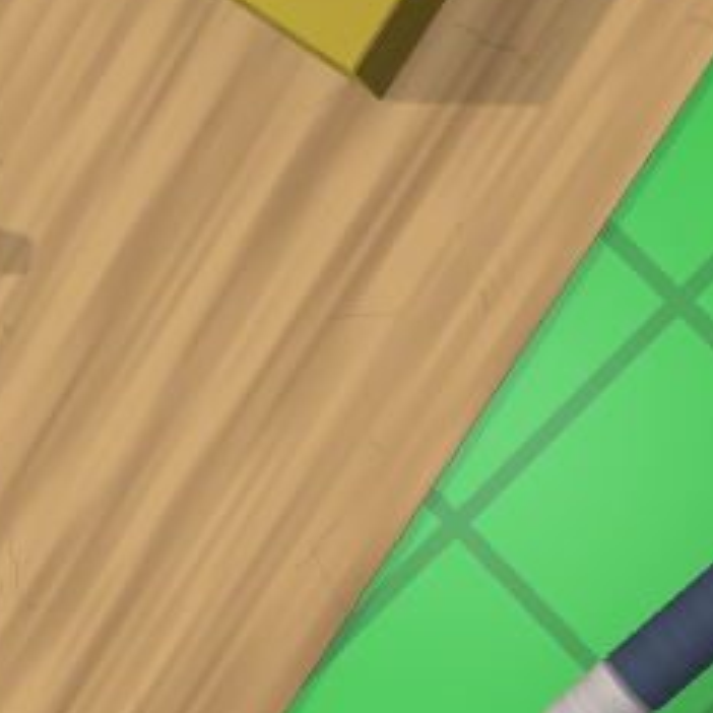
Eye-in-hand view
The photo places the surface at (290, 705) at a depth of 19.7cm.
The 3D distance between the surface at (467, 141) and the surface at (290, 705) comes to 9.4cm.
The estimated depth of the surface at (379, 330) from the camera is 19.5cm.
